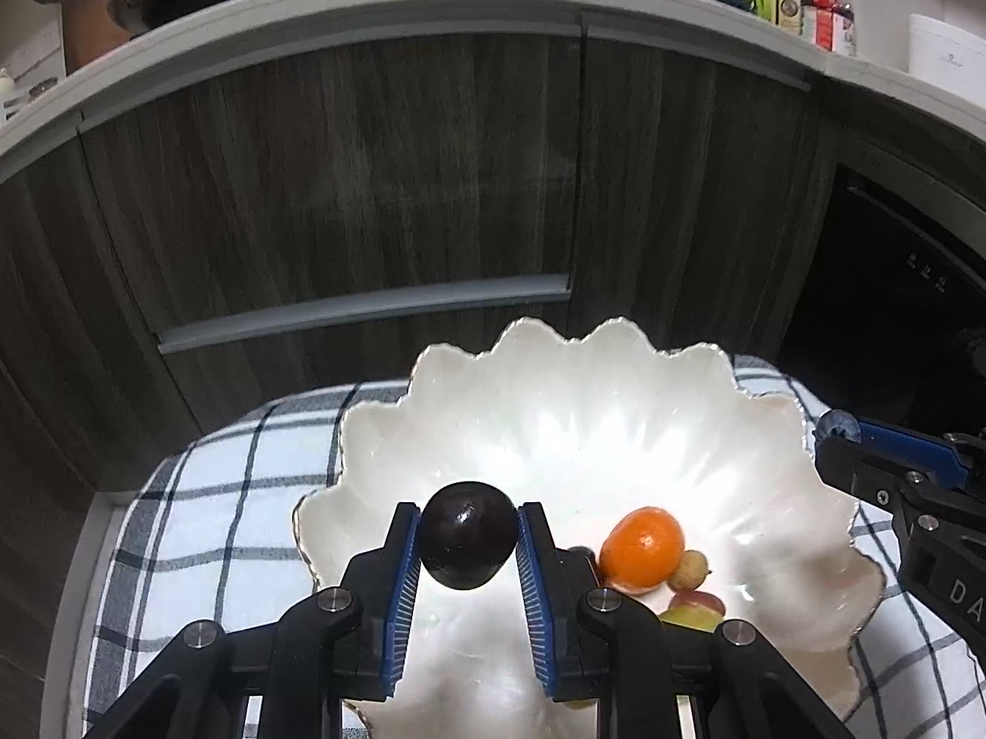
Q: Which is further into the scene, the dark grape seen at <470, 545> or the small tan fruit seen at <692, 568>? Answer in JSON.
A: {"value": "small tan fruit"}
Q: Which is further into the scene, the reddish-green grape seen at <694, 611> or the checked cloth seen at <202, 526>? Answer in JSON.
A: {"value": "checked cloth"}
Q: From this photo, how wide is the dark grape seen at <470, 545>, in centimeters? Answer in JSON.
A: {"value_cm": 2.6}
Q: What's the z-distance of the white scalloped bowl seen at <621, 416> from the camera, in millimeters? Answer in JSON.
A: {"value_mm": 276}
